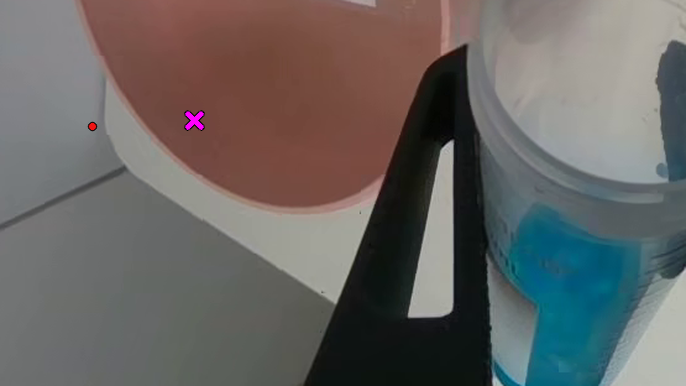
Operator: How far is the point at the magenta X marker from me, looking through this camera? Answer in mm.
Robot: ~301 millimeters
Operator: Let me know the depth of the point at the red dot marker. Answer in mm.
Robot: ~440 millimeters
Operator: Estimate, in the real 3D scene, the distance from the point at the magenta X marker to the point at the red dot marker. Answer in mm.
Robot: ~157 millimeters
